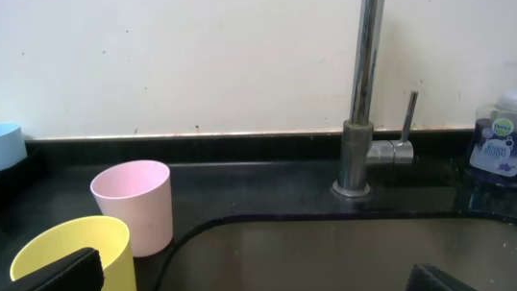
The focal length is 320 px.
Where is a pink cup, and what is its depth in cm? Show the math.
Location: (131, 187)
Edge pixels: (122, 164), (163, 247)
Span in the image = sqrt((163 - 122)^2 + (247 - 164)^2) = 93 px
Actual span ≈ 10.0 cm
Distance from the camera = focal length * actual span / span in the image = 320 * 10.0 / 93 = 34.4 cm
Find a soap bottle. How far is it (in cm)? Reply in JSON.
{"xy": [512, 126], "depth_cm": 40.9}
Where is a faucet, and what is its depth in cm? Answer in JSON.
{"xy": [363, 151], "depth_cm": 38.6}
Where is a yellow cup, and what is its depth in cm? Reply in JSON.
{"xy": [98, 231], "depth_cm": 25.9}
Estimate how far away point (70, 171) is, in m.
0.506
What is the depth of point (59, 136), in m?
0.511
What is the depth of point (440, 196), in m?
0.399
